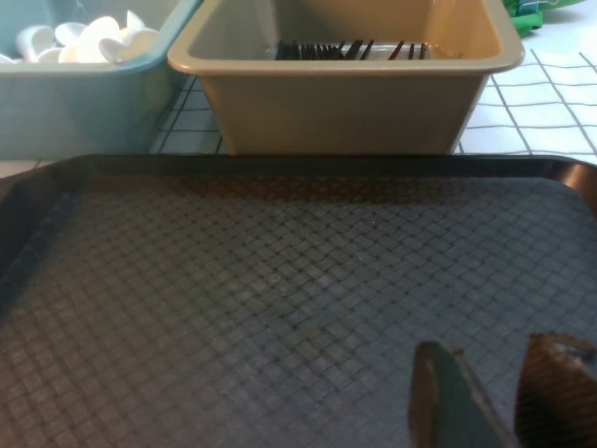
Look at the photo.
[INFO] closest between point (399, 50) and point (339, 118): point (339, 118)
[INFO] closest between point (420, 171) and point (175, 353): point (175, 353)
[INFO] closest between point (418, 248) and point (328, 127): point (418, 248)
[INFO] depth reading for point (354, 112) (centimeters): 39.8
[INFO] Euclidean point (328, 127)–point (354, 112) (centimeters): 2.3
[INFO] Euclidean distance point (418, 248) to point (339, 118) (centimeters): 11.3
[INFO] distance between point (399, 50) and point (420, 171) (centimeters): 24.2
